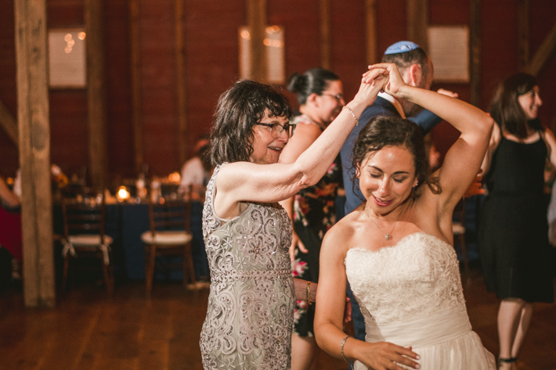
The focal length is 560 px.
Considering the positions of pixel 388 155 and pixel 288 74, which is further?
pixel 288 74

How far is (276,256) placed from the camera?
1.57m

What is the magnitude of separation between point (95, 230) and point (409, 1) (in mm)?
5699

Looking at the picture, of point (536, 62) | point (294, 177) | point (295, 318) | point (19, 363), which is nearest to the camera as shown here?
point (294, 177)

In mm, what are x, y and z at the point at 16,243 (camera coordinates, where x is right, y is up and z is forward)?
(-2482, -558, 5298)

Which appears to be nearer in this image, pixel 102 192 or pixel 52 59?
pixel 102 192

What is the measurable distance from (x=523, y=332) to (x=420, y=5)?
20.9 ft

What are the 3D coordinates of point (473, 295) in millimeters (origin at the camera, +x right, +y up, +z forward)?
(1728, -977, 4937)

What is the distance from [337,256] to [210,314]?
0.40 m

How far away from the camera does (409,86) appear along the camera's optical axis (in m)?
1.61

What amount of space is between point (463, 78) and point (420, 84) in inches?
281

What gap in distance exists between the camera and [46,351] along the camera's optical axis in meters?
3.72

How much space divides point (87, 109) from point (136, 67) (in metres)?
1.01

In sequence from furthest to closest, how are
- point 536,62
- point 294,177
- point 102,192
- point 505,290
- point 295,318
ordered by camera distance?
1. point 536,62
2. point 102,192
3. point 505,290
4. point 295,318
5. point 294,177

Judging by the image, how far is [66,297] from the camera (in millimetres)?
5139

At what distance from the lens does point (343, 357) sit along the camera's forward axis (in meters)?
1.46

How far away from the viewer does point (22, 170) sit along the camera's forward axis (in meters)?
4.66

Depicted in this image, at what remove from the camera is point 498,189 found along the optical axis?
2.99m

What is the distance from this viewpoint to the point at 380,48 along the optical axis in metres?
8.64

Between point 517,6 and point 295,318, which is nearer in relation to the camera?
point 295,318

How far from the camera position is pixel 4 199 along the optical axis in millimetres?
5235

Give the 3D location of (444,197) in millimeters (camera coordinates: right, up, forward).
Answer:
(501, -38, 1679)

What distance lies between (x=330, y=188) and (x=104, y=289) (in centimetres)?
356
